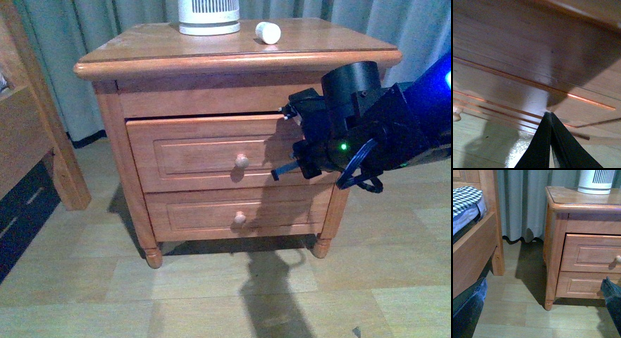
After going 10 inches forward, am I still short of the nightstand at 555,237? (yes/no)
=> yes
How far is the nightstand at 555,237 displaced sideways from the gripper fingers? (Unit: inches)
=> right: 2.7 inches
